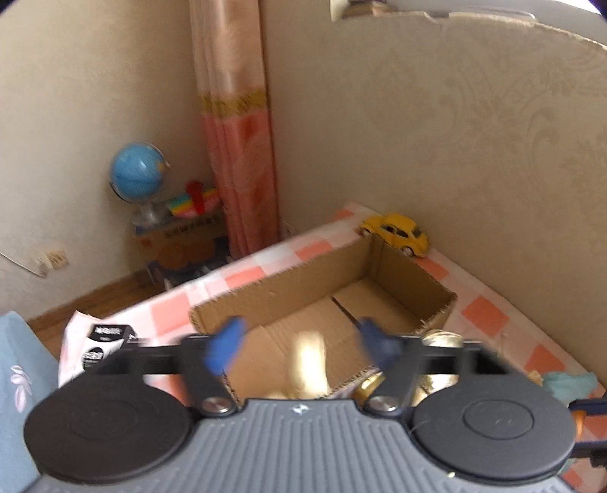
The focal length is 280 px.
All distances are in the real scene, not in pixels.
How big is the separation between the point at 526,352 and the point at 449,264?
181 millimetres

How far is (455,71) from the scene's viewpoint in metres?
0.265

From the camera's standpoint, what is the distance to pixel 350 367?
267 mm

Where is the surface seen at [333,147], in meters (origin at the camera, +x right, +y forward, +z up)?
(0.069, 0.551, 0.221)

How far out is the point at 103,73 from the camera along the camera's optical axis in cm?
65.1

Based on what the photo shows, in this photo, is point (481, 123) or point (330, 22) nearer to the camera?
point (481, 123)

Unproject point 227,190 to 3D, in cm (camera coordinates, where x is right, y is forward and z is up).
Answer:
(-21.8, 81.1, 19.4)

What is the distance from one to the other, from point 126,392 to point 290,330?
0.254 meters

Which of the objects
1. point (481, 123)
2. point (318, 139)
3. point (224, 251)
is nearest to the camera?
point (481, 123)

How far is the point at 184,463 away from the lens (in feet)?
0.130

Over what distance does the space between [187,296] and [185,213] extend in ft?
2.094

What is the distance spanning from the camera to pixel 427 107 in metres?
0.332

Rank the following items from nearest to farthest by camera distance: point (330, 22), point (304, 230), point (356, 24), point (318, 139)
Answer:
point (356, 24), point (330, 22), point (318, 139), point (304, 230)

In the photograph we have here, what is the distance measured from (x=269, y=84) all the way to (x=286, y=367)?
2.292ft

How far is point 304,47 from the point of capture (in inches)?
19.15

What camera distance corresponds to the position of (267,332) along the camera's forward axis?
30.0 cm

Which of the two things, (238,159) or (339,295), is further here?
(238,159)

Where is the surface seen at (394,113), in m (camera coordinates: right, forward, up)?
(0.148, 0.385, 0.222)

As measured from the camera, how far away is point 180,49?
29.91 inches

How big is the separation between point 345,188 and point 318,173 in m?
0.098

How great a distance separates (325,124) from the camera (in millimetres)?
544

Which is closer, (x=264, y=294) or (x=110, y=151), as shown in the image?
(x=264, y=294)

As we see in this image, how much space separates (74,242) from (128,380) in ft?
3.926
